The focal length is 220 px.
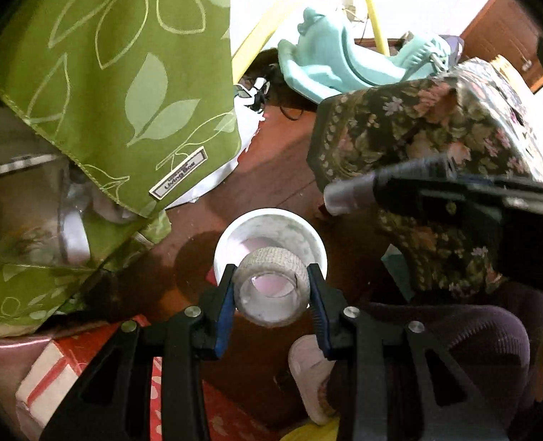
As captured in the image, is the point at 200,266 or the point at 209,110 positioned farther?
the point at 200,266

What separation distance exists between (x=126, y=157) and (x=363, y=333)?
0.154m

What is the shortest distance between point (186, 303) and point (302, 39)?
79.1 cm

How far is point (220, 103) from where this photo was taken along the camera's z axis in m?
0.147

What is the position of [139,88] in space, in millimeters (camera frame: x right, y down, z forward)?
(-68, -67, 82)

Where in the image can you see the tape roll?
(271, 289)

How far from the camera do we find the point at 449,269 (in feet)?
0.863

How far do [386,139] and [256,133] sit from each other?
1.482 feet

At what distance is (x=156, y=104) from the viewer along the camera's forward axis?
101 mm

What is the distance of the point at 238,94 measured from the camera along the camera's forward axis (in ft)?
1.881

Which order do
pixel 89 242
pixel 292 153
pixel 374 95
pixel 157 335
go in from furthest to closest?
pixel 292 153, pixel 374 95, pixel 89 242, pixel 157 335

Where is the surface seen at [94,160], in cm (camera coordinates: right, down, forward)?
(-10.6, -3.5, 9.6)

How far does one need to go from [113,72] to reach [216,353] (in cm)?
12.5

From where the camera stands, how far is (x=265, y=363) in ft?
1.564

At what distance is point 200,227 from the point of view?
534 millimetres

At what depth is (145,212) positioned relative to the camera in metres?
0.177

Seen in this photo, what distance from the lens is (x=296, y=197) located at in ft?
1.952

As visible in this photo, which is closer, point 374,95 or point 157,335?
point 157,335
